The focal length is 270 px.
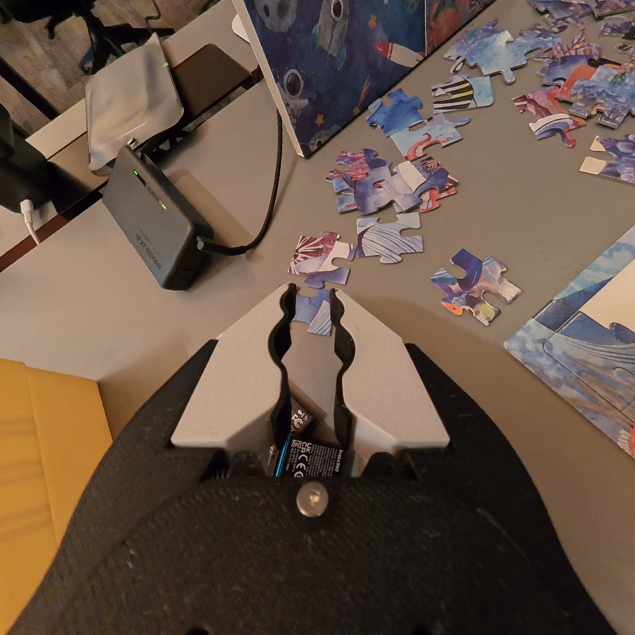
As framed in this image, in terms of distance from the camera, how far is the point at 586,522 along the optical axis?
0.133 metres

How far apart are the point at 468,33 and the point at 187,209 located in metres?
0.304

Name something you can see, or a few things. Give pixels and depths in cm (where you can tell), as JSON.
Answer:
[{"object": "grey table", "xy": [206, 326], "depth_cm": 20.8}, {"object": "braided cable", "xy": [276, 179]}, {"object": "silver bag", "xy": [130, 103], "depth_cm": 28.6}]

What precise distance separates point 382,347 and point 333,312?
0.042m

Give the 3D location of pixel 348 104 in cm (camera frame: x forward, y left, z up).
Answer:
(23.2, -2.7, 18.6)

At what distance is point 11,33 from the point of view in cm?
215.4

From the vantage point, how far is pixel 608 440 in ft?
0.462

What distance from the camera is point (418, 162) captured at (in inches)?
8.50

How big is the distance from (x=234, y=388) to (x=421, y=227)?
0.182m

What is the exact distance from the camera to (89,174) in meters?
0.291

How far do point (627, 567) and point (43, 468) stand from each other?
11.54 inches

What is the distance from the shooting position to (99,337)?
0.224 metres

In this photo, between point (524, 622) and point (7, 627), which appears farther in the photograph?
point (7, 627)

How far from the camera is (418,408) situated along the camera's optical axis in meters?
0.072

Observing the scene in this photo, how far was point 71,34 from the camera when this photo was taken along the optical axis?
1932 millimetres

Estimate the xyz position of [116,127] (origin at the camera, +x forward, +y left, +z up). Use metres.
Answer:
(0.277, 0.209, 0.197)

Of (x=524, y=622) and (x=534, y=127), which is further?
(x=534, y=127)

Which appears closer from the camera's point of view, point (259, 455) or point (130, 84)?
point (259, 455)
